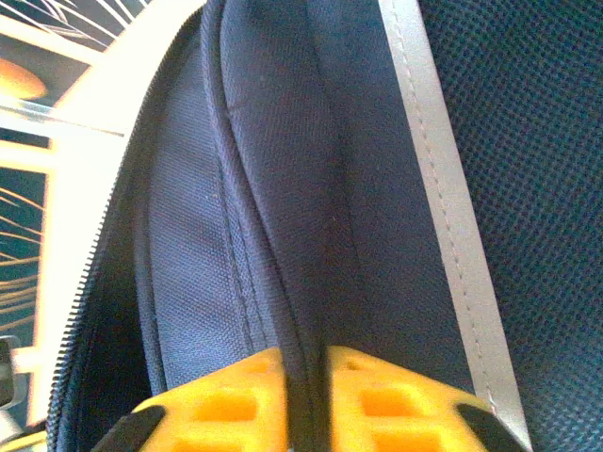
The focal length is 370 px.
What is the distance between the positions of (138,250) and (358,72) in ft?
0.32

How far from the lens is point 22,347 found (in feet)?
2.04

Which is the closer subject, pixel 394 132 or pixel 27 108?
pixel 394 132

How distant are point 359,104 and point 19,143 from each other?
727 millimetres

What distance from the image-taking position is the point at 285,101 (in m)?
0.11

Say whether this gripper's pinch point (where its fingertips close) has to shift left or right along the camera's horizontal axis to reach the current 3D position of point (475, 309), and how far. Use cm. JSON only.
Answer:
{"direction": "right", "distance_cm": 4.9}

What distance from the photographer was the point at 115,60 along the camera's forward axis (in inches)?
18.53

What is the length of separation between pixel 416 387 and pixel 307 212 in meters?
0.05

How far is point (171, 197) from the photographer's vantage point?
0.426 feet

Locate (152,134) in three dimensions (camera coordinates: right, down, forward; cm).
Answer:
(-5.5, -3.5, 13.7)

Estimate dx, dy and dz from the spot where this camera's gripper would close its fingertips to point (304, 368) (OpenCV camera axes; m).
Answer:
(-0.001, -0.003, -0.009)

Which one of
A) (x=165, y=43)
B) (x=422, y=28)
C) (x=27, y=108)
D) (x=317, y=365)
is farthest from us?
(x=27, y=108)

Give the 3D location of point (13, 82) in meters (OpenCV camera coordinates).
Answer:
(-0.424, -0.218, 0.543)

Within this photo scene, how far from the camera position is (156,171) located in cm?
13.5

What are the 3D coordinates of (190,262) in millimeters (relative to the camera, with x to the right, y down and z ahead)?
(-37, 11, 123)

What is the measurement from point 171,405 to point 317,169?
72 mm

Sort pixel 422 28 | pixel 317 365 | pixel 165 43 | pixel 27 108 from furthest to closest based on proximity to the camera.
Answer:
pixel 27 108 → pixel 165 43 → pixel 422 28 → pixel 317 365

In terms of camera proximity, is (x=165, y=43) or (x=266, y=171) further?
(x=165, y=43)

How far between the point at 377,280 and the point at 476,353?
0.114ft

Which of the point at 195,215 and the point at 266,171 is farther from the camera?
the point at 195,215

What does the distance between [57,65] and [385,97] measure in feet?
1.79

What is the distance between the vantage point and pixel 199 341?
11.9cm

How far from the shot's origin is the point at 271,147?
102mm

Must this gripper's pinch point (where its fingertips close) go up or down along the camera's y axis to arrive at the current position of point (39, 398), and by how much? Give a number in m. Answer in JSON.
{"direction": "down", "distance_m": 0.255}

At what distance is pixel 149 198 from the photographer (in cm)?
13.5

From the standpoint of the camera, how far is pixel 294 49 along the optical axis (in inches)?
4.59

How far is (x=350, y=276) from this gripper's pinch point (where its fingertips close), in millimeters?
32
